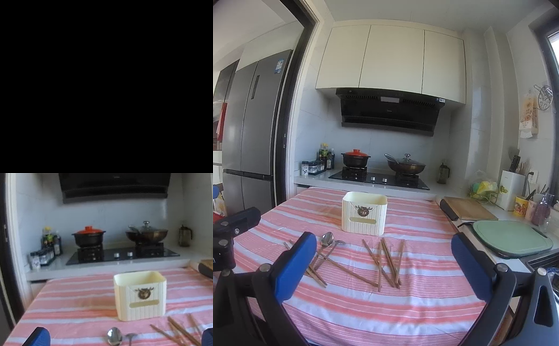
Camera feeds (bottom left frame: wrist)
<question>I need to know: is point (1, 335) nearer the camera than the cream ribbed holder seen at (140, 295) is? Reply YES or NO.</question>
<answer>NO</answer>
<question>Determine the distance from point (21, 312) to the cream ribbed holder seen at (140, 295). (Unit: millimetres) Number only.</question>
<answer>838</answer>
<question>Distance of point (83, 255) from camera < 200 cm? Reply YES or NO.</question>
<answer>YES</answer>
